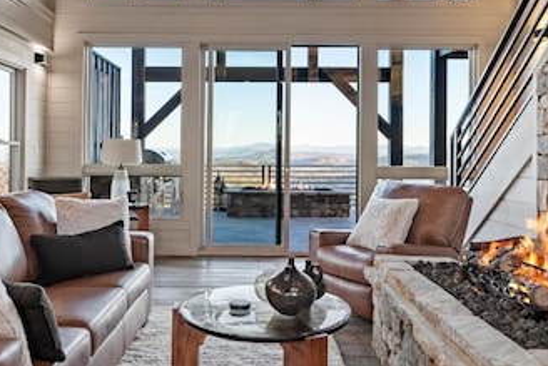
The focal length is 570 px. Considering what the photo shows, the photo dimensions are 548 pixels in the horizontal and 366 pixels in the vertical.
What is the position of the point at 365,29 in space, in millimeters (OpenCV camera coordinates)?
(999, -1707, 6226)

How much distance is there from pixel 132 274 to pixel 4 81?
2.84 m

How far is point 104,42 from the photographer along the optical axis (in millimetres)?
6122

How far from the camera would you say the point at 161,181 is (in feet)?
20.8

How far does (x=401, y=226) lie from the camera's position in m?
4.37

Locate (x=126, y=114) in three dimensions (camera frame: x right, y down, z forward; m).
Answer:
(-1.69, -0.79, 6.32)

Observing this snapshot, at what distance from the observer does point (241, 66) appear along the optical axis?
636 centimetres

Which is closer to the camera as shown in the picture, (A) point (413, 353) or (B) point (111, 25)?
(A) point (413, 353)

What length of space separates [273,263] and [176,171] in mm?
1481

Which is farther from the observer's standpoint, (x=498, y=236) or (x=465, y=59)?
(x=465, y=59)

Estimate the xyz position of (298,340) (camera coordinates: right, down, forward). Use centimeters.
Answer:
(10, 64, 239)

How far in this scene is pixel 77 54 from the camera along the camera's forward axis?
6.08 m

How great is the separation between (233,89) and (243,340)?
4378 millimetres

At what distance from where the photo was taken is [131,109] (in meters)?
6.31

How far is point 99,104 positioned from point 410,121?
3547 mm

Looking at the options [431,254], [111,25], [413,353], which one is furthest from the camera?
[111,25]

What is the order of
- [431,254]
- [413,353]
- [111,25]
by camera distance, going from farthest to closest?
[111,25] > [431,254] > [413,353]

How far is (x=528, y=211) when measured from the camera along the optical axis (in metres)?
3.86

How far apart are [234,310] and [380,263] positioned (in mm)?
1075

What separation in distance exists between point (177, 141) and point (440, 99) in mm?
3021

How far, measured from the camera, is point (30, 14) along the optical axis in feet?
17.2

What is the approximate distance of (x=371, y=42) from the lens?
624cm

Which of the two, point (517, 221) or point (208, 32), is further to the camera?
point (208, 32)
